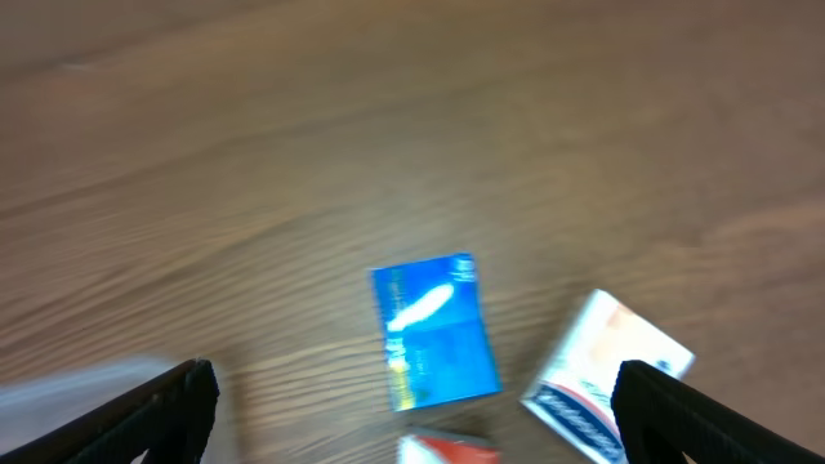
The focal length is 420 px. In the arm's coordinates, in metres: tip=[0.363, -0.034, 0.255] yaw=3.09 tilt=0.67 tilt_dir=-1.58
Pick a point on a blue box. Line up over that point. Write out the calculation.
Blue box: at (436, 347)
Spot straight below the gripper: (420, 346)
Error right in the picture ≈ 0.013 m
Error up in the picture ≈ 0.000 m
Picture right, in the arm's axes = (cos(yaw), sin(yaw)) = (cos(3.09), sin(3.09)) = (-0.999, 0.052)
Picture up, in the arm's axes = (-sin(yaw), cos(yaw)) = (-0.052, -0.999)
Move = error right × picture right + error up × picture up = 0.013 × (-0.999, 0.052) + 0.000 × (-0.052, -0.999) = (-0.013, 0.001) m
Target = tip + move = (0.363, -0.034) + (-0.013, 0.001) = (0.350, -0.033) m
Length of the move = √((-0.013)² + 0.001²) = 0.013 m
Lined up before moving (within 0.02 m)? 0.013 < 0.02, so yes
